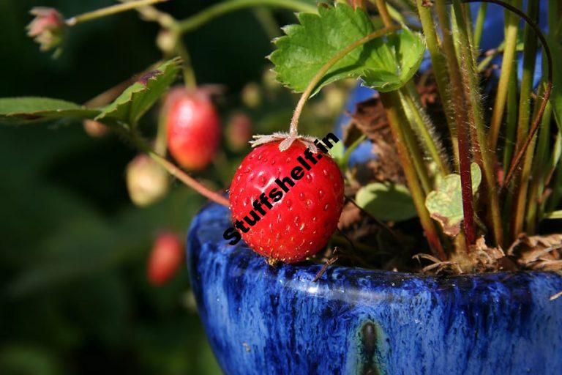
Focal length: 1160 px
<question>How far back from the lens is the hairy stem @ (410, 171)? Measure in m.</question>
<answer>Around 0.32m.</answer>
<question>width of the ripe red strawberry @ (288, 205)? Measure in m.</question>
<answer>Around 0.03m.</answer>
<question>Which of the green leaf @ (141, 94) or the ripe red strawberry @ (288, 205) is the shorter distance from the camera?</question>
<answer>The ripe red strawberry.</answer>
